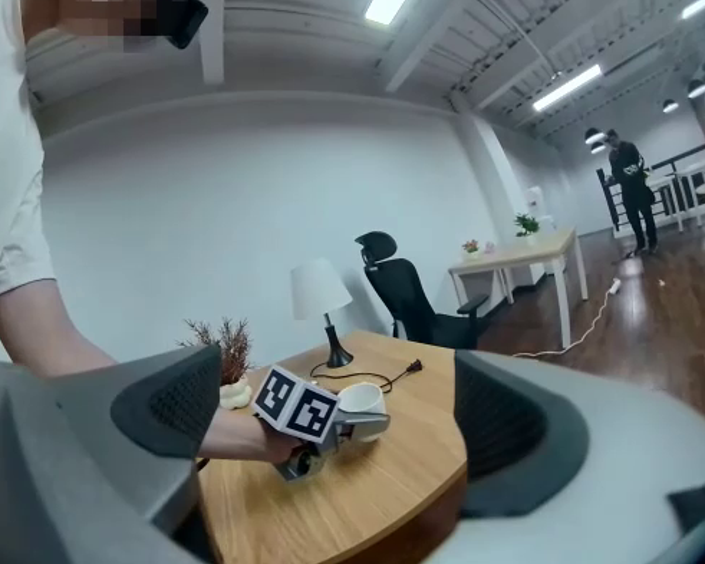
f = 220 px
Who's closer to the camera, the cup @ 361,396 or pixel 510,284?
The cup @ 361,396, I think.

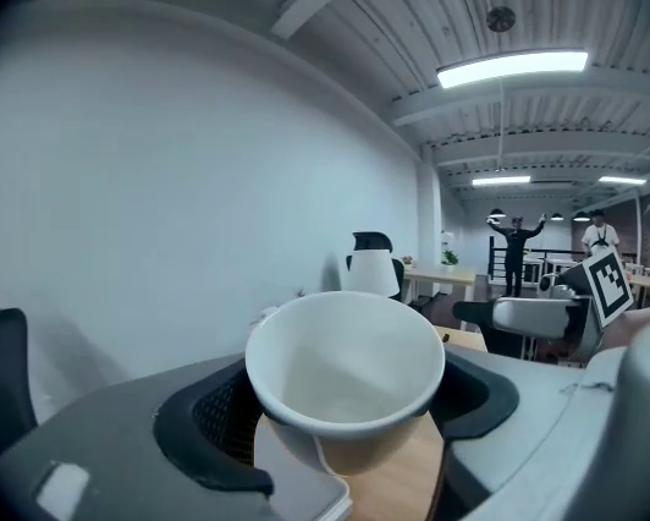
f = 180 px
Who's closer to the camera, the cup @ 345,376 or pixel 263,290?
The cup @ 345,376, I think.

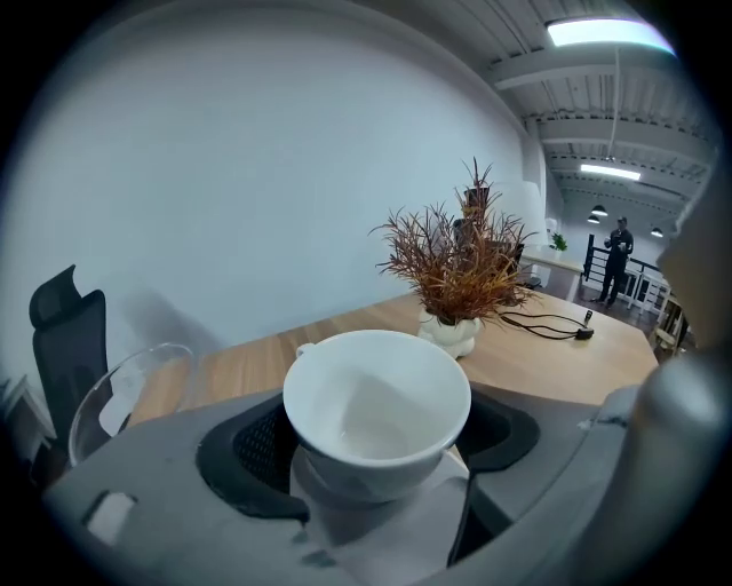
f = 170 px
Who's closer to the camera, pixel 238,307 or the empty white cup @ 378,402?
The empty white cup @ 378,402, I think.

